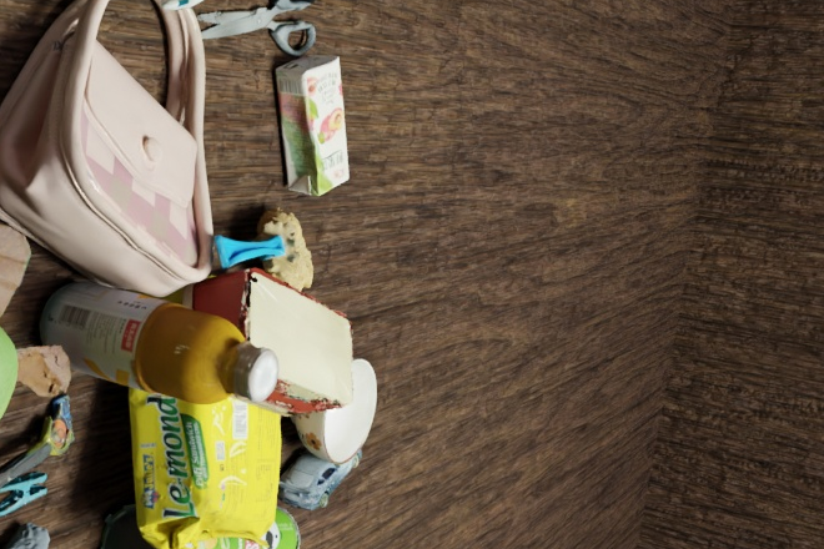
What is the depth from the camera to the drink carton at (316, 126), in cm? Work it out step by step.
Opposite edges: (306, 56), (320, 195)
Actual span across the line of sight ≈ 13.2 cm
Apparent span = √((320 - 306)² + (195 - 56)²) = 140 px
Focal length ≈ 1150 px
Depth = focal length × actual span / apparent span = 1150 × 13.2 / 140 = 108.4 cm
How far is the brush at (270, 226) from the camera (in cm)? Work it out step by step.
Opposite edges: (236, 240), (303, 290)
Actual span across the line of sight ≈ 7.3 cm
Apparent span = √((303 - 236)² + (290 - 240)²) = 84 px
Depth = focal length × actual span / apparent span = 1150 × 7.3 / 84 = 99.9 cm
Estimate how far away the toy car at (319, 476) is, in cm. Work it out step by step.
Opposite edges: (280, 500), (359, 450)
Actual span across the line of sight ≈ 10.0 cm
Apparent span = √((359 - 280)² + (500 - 450)²) = 93 px
Depth = focal length × actual span / apparent span = 1150 × 10.0 / 93 = 123.7 cm
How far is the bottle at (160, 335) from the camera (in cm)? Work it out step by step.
Opposite edges: (41, 316), (278, 377)
Actual span across the line of sight ≈ 17.6 cm
Apparent span = √((278 - 41)² + (377 - 316)²) = 245 px
Depth = focal length × actual span / apparent span = 1150 × 17.6 / 245 = 82.6 cm
